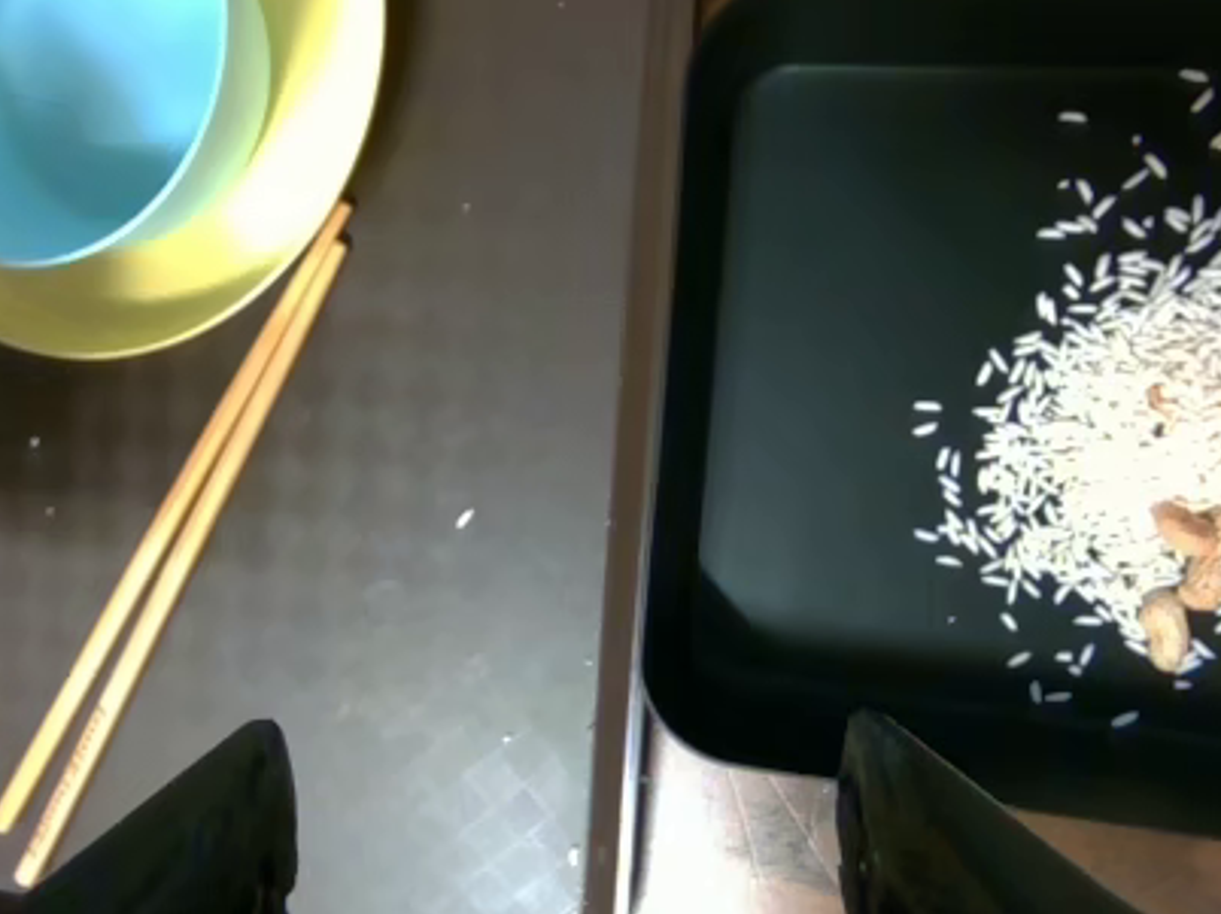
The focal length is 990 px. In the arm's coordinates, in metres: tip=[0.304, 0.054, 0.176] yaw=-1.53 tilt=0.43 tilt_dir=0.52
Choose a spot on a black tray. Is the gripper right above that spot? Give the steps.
Black tray: at (882, 153)
Spot straight below the gripper: (684, 537)
Offset right in the image ≈ 0.050 m
Offset up in the image ≈ 0.101 m
Image right, in the arm's axes = (cos(yaw), sin(yaw)) = (cos(-1.53), sin(-1.53)) = (0.041, -0.999)
Image up, in the arm's axes = (-sin(yaw), cos(yaw)) = (0.999, 0.041)
Move = offset right × image right + offset up × image up = 0.050 × (0.041, -0.999) + 0.101 × (0.999, 0.041) = (0.103, -0.046) m
Target = tip + move = (0.304, 0.054) + (0.103, -0.046) = (0.407, 0.008) m
Distance to move = √(0.103² + (-0.046)²) = 0.113 m
Lined up (within 0.02 m)? 0.113 ≥ 0.02, so no
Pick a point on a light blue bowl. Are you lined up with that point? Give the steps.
Light blue bowl: at (31, 16)
Spot straight below the gripper: (684, 537)
Offset right in the image ≈ -0.199 m
Offset up in the image ≈ 0.154 m
Image right, in the arm's axes = (cos(yaw), sin(yaw)) = (cos(-1.53), sin(-1.53)) = (0.041, -0.999)
Image up, in the arm's axes = (-sin(yaw), cos(yaw)) = (0.999, 0.041)
Move = offset right × image right + offset up × image up = -0.199 × (0.041, -0.999) + 0.154 × (0.999, 0.041) = (0.146, 0.205) m
Target = tip + move = (0.304, 0.054) + (0.146, 0.205) = (0.450, 0.259) m
Distance to move = √(0.146² + 0.205²) = 0.252 m
Lined up (within 0.02 m)? 0.252 ≥ 0.02, so no
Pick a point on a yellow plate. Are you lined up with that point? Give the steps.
Yellow plate: at (107, 308)
Spot straight below the gripper: (684, 537)
Offset right in the image ≈ -0.175 m
Offset up in the image ≈ 0.065 m
Image right, in the arm's axes = (cos(yaw), sin(yaw)) = (cos(-1.53), sin(-1.53)) = (0.041, -0.999)
Image up, in the arm's axes = (-sin(yaw), cos(yaw)) = (0.999, 0.041)
Move = offset right × image right + offset up × image up = -0.175 × (0.041, -0.999) + 0.065 × (0.999, 0.041) = (0.058, 0.177) m
Target = tip + move = (0.304, 0.054) + (0.058, 0.177) = (0.362, 0.231) m
Distance to move = √(0.058² + 0.177²) = 0.186 m
Lined up (within 0.02 m)? 0.186 ≥ 0.02, so no
